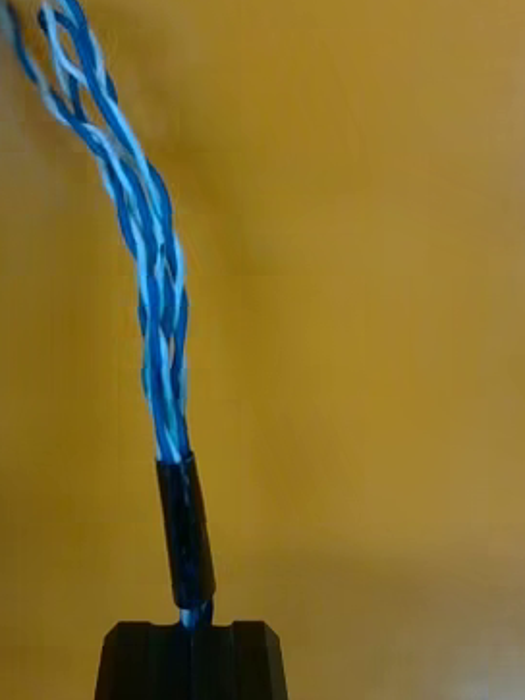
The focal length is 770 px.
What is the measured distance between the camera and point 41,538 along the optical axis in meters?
0.138

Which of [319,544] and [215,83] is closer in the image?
[215,83]

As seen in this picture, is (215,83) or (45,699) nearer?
(215,83)

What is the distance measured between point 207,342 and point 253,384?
0.035 ft

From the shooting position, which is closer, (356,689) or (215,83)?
(215,83)

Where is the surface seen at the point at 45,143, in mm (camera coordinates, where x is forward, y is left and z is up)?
(120, 35, 34)

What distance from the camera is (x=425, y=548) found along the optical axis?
0.461ft

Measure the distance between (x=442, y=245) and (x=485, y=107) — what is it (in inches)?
0.90

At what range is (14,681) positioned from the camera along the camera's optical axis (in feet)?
0.476

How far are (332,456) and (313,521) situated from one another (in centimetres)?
1.3

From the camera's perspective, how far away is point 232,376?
0.430 feet

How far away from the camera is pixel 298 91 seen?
0.119 meters

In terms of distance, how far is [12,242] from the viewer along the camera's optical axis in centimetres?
12.4

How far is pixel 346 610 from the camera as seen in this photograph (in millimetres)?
143

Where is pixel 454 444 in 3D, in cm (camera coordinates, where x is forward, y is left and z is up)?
(13.6, -3.3, -1.6)

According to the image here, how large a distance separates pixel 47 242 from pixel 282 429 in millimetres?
51

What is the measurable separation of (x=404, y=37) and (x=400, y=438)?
0.218 ft

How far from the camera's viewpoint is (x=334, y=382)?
0.132 metres

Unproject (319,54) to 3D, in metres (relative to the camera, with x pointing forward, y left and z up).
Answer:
(0.118, -0.009, 0.047)

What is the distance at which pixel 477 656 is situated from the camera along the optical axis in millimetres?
146

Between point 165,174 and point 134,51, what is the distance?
20 mm
